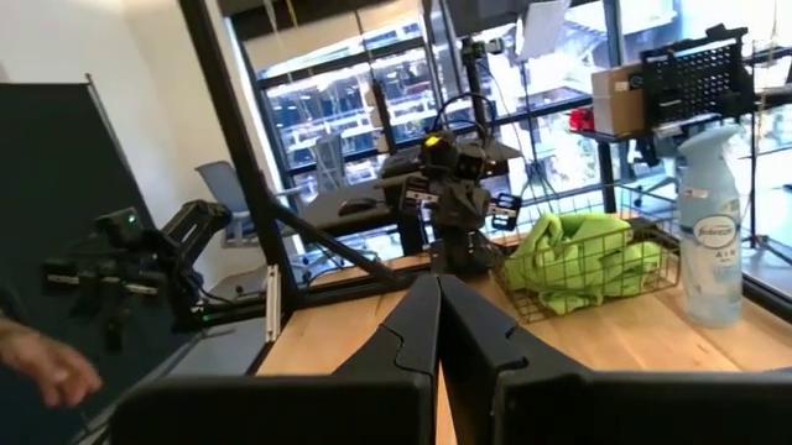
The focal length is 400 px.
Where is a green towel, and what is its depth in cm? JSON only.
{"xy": [576, 261], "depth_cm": 58.9}
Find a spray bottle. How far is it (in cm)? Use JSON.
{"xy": [710, 218], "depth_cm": 45.1}
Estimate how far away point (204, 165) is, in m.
3.37
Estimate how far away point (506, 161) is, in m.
1.19
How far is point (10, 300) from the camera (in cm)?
168.7
